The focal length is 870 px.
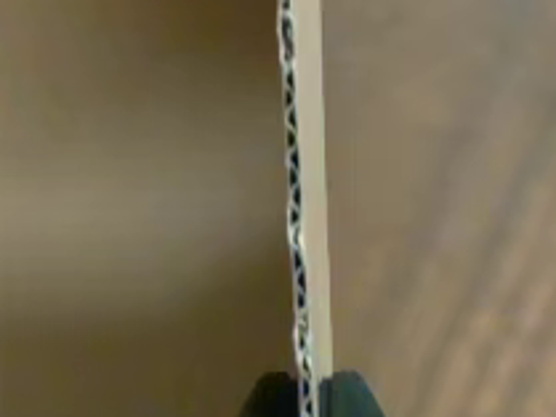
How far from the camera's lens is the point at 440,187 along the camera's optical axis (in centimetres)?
24.8

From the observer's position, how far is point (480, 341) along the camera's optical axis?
0.240 meters

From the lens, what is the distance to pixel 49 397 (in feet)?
0.735

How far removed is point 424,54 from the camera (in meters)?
0.255

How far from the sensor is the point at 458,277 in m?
0.243

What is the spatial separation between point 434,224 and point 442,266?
0.012 metres

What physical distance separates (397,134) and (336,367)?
0.227 feet

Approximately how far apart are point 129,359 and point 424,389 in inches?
3.17

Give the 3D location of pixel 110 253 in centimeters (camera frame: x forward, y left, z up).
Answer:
(22.3, 4.2, -1.1)

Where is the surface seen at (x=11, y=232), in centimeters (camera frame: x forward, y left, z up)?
(22.7, 6.8, -0.6)

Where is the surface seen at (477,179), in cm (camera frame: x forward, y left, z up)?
(24.5, -5.7, 0.9)

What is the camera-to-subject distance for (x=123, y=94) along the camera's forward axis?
225 millimetres

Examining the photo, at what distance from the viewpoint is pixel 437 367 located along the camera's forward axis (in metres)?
0.242

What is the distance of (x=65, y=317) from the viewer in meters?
0.224

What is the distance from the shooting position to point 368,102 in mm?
258
